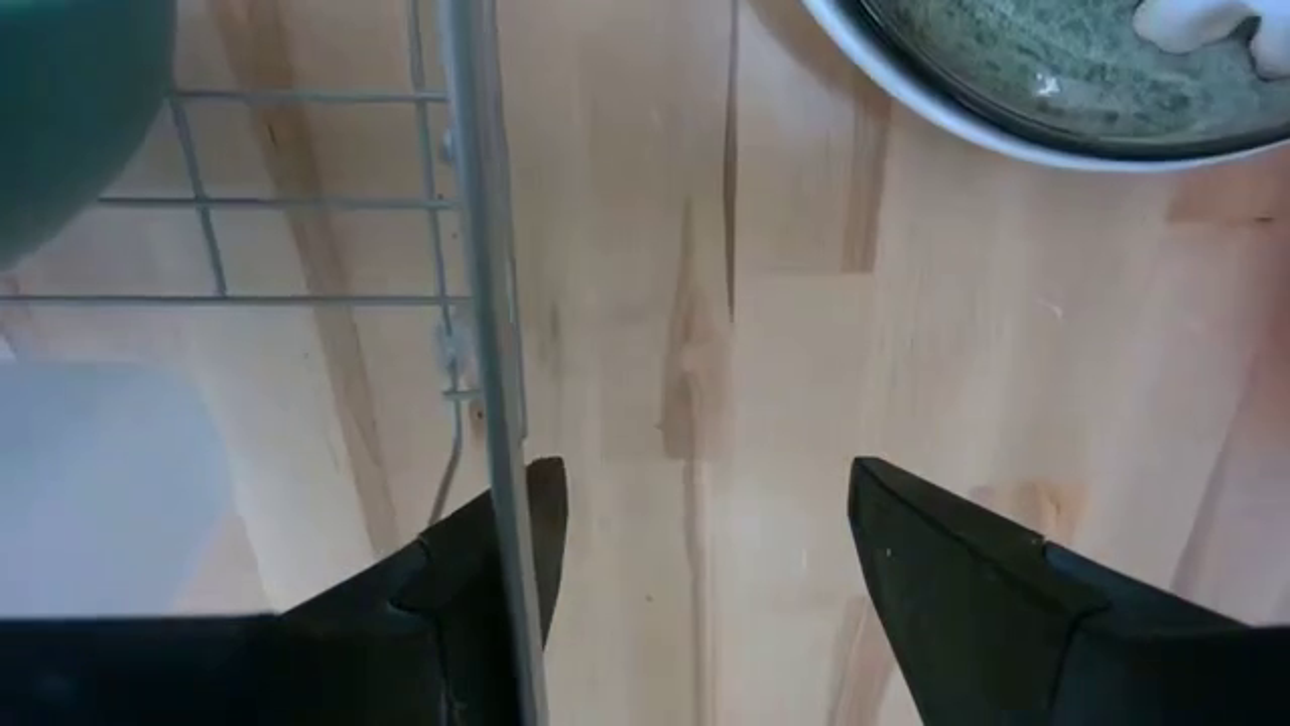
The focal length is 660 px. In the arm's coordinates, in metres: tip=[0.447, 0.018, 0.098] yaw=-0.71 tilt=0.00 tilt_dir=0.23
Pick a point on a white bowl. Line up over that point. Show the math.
White bowl: pixel (916, 93)
Where the gripper would land: (683, 321)
Gap right in the image ~ 0.051 m
Gap up in the image ~ 0.065 m
Image right, in the arm's axes = (cos(yaw), sin(yaw)) = (cos(-0.71), sin(-0.71)) = (0.758, -0.652)
Image up, in the arm's axes = (-sin(yaw), cos(yaw)) = (0.652, 0.758)
Move = gap right * image right + gap up * image up = 0.051 * (0.758, -0.652) + 0.065 * (0.652, 0.758) = (0.081, 0.016) m
New position = tip + move = (0.447, 0.018) + (0.081, 0.016) = (0.528, 0.034) m
Distance to move = sqrt(0.081**2 + 0.016**2) = 0.083 m
Lined up already (within 0.02 m)? 0.083 >= 0.02, so no
